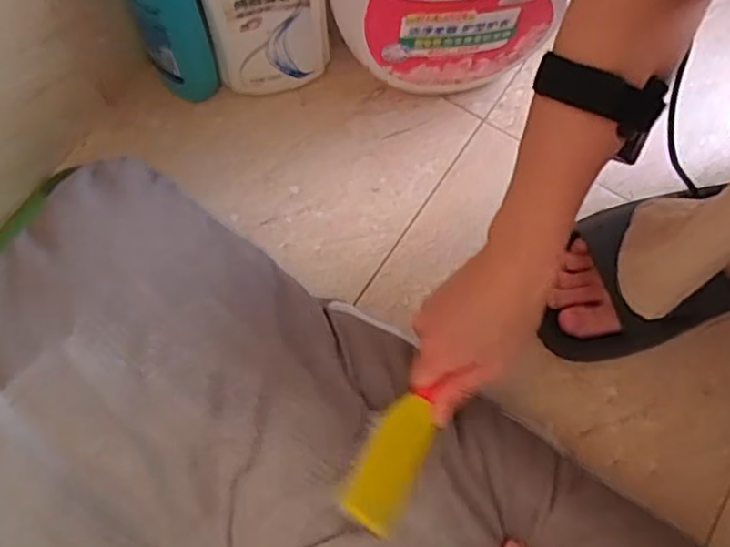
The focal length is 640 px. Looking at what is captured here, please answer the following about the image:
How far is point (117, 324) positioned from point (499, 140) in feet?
1.18

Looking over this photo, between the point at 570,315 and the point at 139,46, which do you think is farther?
the point at 139,46

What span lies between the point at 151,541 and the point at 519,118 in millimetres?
447

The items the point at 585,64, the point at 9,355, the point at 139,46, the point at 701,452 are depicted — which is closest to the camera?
the point at 585,64

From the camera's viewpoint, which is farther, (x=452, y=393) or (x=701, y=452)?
(x=701, y=452)

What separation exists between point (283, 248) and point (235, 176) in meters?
0.08

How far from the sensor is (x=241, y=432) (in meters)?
0.41

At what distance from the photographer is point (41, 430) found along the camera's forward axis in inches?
15.50

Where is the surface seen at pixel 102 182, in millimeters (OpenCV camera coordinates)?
(-194, -67, 456)

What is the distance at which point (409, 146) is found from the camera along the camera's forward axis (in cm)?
56.7

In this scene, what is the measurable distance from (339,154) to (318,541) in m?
0.31

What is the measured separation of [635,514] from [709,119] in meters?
0.35

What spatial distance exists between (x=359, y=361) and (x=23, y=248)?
0.25m

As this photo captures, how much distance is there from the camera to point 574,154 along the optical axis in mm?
370

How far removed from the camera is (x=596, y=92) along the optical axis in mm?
353

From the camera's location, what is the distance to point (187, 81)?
0.56m

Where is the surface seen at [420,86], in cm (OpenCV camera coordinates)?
(4.9, -16.7, 56.4)

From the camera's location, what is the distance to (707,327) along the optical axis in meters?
0.52

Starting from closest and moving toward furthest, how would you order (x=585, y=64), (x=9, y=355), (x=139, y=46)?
(x=585, y=64) → (x=9, y=355) → (x=139, y=46)

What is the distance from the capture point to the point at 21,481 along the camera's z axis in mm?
393

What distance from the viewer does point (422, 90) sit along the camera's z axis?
573 mm

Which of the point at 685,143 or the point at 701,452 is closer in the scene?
the point at 701,452

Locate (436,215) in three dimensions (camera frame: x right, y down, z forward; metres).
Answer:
(0.060, -0.051, 0.549)
